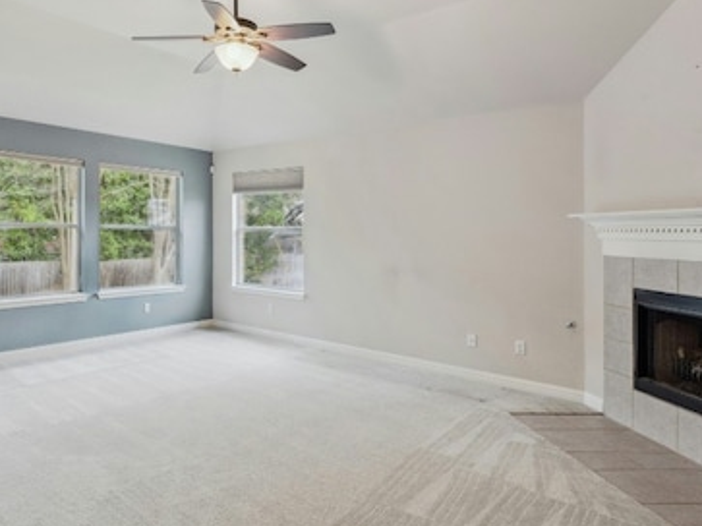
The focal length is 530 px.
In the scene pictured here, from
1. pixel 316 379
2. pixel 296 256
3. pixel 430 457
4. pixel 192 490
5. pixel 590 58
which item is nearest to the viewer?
pixel 192 490

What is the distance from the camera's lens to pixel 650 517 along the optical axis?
2988 mm

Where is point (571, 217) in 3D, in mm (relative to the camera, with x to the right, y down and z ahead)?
(1707, -385, 4608)

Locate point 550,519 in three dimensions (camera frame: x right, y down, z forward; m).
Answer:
(0.92, 1.21, 2.87)

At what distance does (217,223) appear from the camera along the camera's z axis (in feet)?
23.6

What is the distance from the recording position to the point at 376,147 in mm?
5733

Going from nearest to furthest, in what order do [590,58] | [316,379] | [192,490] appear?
[192,490] → [590,58] → [316,379]

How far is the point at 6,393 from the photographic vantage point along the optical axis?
13.5ft

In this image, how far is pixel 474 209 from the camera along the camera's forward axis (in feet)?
17.0

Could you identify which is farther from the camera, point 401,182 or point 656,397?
point 401,182

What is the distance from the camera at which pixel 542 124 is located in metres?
4.80

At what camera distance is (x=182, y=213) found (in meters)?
6.83

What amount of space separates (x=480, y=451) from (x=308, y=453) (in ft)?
3.55

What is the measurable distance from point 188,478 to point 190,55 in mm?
3515

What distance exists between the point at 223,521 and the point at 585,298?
342 cm

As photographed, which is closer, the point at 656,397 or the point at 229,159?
the point at 656,397

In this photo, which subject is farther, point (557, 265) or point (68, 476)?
point (557, 265)

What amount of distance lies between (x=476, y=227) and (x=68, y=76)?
158 inches

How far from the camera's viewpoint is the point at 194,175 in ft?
22.8

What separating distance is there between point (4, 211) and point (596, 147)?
5.54 m

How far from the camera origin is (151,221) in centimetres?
662

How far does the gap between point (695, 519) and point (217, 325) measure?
546 cm

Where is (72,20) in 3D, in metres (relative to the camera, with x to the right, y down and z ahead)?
(-2.14, -1.87, 3.70)
